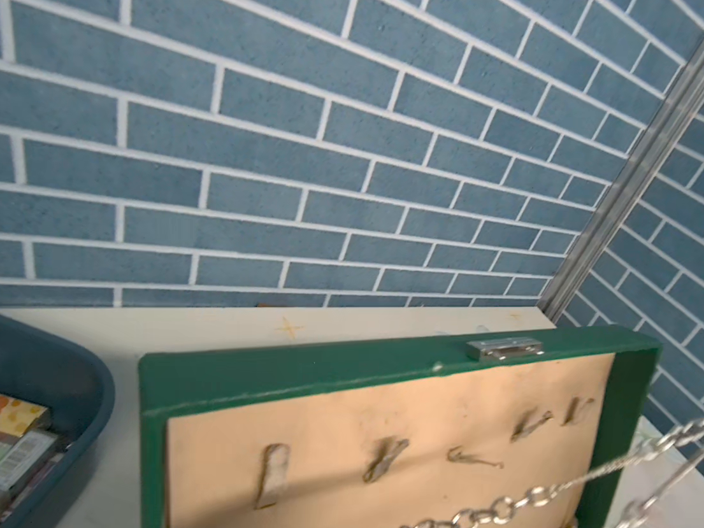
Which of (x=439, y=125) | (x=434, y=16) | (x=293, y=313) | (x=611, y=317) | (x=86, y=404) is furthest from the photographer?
(x=611, y=317)

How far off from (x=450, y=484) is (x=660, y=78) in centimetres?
60.0

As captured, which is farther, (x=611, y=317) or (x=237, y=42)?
(x=611, y=317)

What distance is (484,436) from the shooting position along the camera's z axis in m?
0.171

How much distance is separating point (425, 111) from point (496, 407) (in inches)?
12.98

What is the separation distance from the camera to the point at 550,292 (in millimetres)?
693

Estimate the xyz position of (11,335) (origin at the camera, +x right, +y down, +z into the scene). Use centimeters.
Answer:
(-20.3, 4.2, 28.6)

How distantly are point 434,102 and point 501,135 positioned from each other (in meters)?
0.106

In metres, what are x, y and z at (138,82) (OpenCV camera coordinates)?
(-0.147, -0.118, 0.337)

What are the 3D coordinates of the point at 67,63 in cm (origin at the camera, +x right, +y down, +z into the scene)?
(-18.1, -12.0, 31.7)

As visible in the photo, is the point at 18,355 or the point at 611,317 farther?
the point at 611,317

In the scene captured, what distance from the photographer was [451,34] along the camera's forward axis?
40.1 cm

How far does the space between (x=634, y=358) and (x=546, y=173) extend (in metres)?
0.400

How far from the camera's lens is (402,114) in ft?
1.402

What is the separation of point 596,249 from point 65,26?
0.663 m

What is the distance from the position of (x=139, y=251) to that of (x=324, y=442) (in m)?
0.333

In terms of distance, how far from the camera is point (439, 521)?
0.167 meters

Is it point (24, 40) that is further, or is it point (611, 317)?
point (611, 317)

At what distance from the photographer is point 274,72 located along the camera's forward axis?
14.39 inches

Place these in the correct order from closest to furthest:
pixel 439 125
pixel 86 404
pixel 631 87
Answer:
pixel 86 404 < pixel 439 125 < pixel 631 87

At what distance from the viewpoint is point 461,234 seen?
1.800ft

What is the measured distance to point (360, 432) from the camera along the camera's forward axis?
0.448 ft

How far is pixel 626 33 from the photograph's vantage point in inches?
18.65
